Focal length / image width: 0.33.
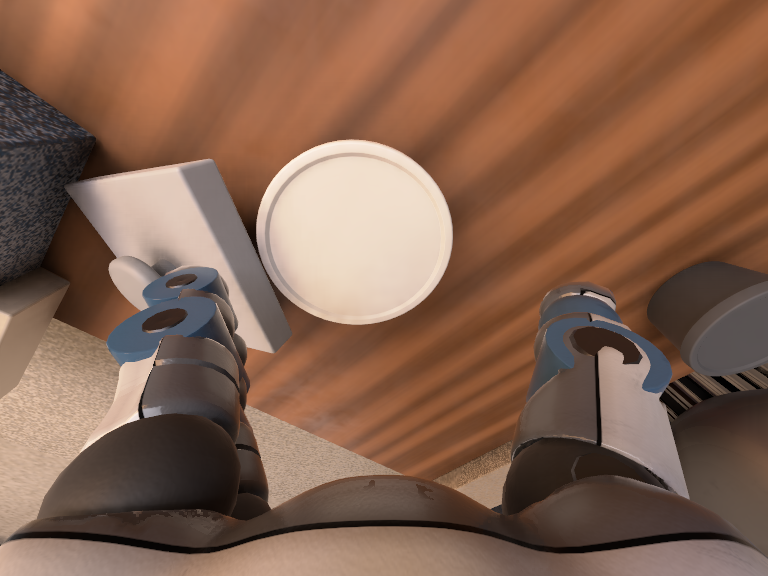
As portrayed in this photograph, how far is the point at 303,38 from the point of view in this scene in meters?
0.152

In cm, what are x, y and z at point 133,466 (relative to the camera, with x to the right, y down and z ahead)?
(-3.5, 2.5, 3.9)

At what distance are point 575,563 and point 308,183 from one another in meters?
0.155

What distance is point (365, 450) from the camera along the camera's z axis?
373 mm

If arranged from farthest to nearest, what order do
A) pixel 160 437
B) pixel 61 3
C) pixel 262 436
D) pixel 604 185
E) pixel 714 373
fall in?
pixel 262 436, pixel 714 373, pixel 604 185, pixel 61 3, pixel 160 437

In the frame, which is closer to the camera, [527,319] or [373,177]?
[373,177]

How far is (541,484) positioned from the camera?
0.049 meters

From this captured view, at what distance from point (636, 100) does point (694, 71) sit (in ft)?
0.109

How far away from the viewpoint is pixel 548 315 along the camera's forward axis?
9.7cm

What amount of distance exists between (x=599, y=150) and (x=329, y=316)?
216 millimetres

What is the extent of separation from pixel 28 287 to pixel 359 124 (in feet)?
0.842

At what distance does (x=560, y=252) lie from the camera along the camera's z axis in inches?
9.12

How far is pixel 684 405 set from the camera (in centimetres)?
46.2

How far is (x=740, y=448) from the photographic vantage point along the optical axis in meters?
0.365

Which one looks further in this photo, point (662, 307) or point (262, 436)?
point (262, 436)

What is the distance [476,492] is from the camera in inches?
15.85

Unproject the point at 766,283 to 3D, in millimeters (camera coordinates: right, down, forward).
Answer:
(271, -3, 199)

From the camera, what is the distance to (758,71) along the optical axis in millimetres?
173

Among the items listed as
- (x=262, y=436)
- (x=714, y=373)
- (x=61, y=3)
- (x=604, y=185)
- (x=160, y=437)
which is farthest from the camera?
(x=262, y=436)

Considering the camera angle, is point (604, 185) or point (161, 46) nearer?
point (161, 46)

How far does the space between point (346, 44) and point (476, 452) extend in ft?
1.508

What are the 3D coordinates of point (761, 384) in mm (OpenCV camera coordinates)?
(608, 156, 453)

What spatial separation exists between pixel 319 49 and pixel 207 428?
0.619ft
